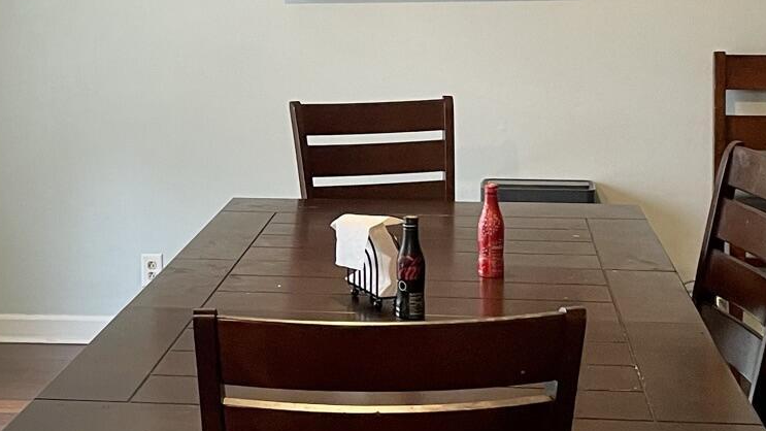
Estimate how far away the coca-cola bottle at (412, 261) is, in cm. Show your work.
Opposite edges: (411, 215), (410, 320)
True size ≈ 18.8 cm
Size in pixels = √((411 - 410)² + (320 - 215)²) = 105 px
Focal length ≈ 1590 px
Depth = focal length × true size / size in pixels = 1590 × 18.8 / 105 = 284.7 cm
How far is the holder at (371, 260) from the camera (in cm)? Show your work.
Opposite edges: (372, 214), (373, 305)
True size ≈ 17.7 cm
Size in pixels = √((373 - 372)² + (305 - 214)²) = 91 px
Depth = focal length × true size / size in pixels = 1590 × 17.7 / 91 = 309.3 cm
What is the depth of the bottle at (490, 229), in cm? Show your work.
Opposite edges: (491, 180), (490, 279)
True size ≈ 19.9 cm
Size in pixels = √((491 - 490)² + (279 - 180)²) = 99 px
Depth = focal length × true size / size in pixels = 1590 × 19.9 / 99 = 319.6 cm
